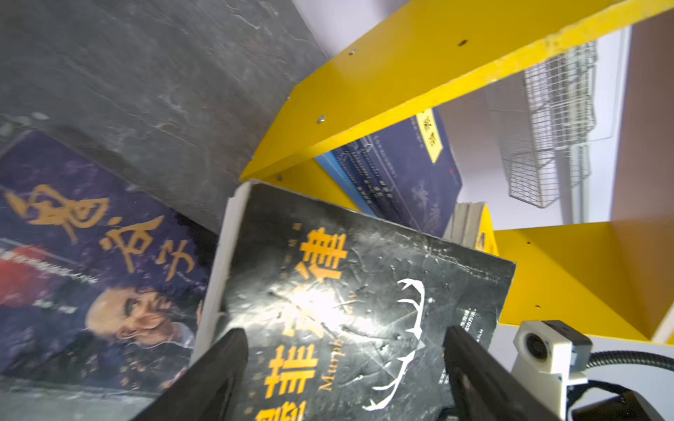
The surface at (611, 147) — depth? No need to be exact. 478 millimeters
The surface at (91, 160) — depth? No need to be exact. 206 millimeters
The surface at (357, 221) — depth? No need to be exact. 137 millimeters
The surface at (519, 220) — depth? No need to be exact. 754 millimeters
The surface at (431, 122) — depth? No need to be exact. 293 millimeters
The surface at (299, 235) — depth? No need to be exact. 121 millimeters
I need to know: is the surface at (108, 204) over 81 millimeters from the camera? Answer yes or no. Yes
